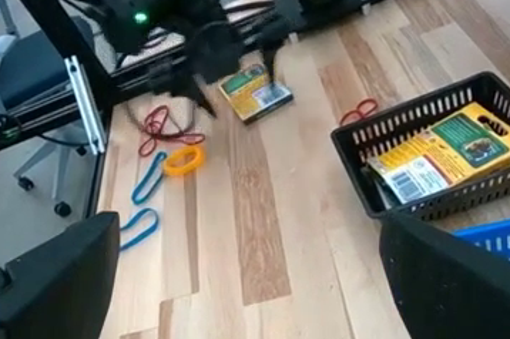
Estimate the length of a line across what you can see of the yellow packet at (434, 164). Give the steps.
True size ≈ 11.8 cm
Edge pixels: (390, 189), (507, 124)
Size in the image = sqrt((507 - 390)^2 + (189 - 124)^2) = 134 px
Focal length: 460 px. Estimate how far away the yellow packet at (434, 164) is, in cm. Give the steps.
Distance = focal length * true size / size in the image = 460 * 11.8 / 134 = 40.5 cm
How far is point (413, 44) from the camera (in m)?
0.57
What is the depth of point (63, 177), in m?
2.08
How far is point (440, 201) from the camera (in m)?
0.37
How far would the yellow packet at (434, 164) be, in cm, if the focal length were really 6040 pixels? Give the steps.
Distance = focal length * true size / size in the image = 6040 * 11.8 / 134 = 531.9 cm
